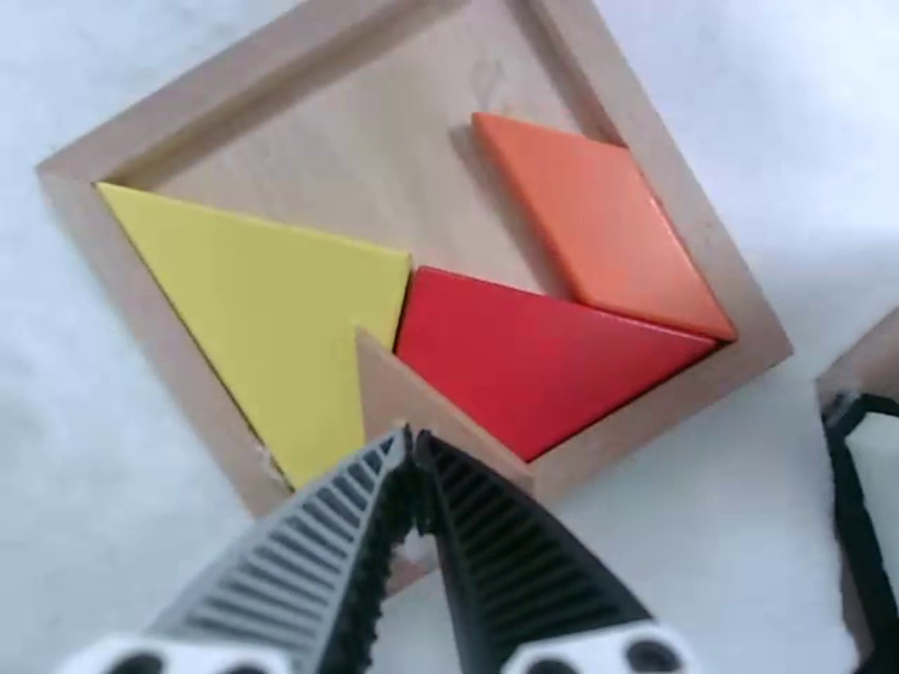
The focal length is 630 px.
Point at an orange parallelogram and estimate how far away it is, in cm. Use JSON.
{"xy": [597, 226], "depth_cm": 13.6}
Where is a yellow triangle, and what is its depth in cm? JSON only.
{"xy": [268, 301], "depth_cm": 13.6}
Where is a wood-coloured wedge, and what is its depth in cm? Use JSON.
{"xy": [423, 407], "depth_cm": 13.5}
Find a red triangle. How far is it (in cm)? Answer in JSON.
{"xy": [541, 358], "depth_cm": 13.7}
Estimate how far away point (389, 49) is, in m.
0.14
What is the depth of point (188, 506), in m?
0.15
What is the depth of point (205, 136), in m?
0.14
